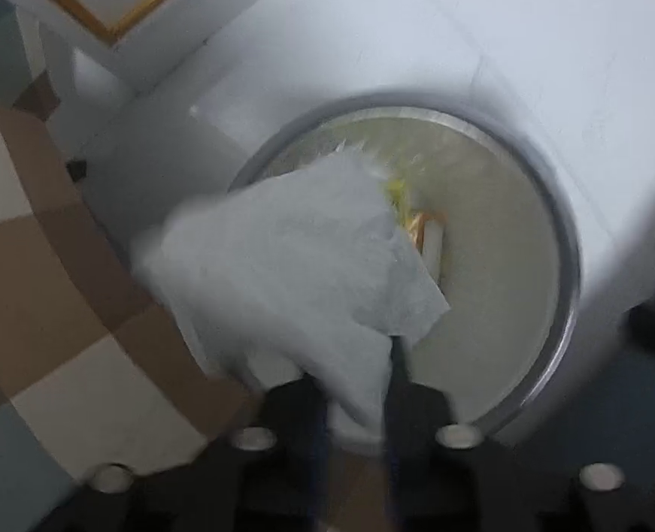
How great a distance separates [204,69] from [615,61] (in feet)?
1.554

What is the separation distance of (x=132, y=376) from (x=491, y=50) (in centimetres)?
45.7

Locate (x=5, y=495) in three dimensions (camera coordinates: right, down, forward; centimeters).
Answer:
(-9.0, 6.5, 9.3)

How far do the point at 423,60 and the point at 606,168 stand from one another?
247mm

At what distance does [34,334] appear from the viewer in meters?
0.142

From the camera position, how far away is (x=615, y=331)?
18.44 inches

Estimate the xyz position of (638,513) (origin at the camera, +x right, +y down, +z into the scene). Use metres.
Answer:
(0.049, 0.042, 0.055)

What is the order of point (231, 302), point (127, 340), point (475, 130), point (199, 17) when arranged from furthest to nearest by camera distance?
point (199, 17) → point (475, 130) → point (127, 340) → point (231, 302)

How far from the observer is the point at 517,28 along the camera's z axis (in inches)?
17.00

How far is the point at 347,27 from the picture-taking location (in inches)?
16.74

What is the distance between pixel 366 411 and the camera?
4.07 inches

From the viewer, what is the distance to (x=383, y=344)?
0.115 meters

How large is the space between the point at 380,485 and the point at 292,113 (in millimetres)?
358

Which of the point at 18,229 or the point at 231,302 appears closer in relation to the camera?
the point at 231,302

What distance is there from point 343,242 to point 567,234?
6.61 inches

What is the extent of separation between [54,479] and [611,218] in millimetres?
554

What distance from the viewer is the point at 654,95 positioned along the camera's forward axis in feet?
1.453

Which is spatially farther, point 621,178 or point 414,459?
point 621,178

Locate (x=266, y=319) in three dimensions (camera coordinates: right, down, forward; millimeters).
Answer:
(-15, 13, 110)

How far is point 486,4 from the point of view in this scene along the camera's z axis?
427 millimetres

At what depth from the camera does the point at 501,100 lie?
17.53 inches

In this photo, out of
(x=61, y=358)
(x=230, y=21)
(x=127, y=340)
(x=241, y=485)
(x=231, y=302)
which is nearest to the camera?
(x=241, y=485)

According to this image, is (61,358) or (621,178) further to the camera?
(621,178)
